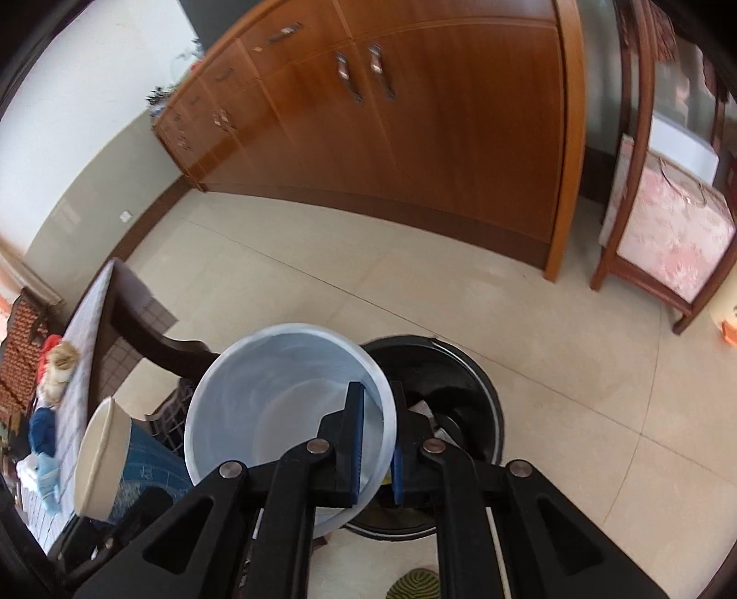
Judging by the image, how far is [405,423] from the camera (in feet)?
0.286

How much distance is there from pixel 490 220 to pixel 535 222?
113mm

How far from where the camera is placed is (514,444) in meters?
0.436

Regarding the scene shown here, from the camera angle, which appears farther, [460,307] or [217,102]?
[217,102]

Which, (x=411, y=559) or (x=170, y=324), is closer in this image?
(x=411, y=559)

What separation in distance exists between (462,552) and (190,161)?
219.0 centimetres

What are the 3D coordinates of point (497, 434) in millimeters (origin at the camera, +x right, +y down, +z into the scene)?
(133, 122, 258)

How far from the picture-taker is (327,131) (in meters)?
0.634

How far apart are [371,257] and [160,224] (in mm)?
2259

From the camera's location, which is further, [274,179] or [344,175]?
[274,179]

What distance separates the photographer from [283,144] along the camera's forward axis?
788mm

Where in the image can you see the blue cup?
(151, 470)

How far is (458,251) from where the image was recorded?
0.712 m

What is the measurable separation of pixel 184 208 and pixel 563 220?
2.417 meters

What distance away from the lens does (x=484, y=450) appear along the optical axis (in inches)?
11.40

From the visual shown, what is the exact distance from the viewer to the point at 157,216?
1.942 m

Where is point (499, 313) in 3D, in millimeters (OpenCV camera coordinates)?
(287, -11, 587)

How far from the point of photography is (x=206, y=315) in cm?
91.7
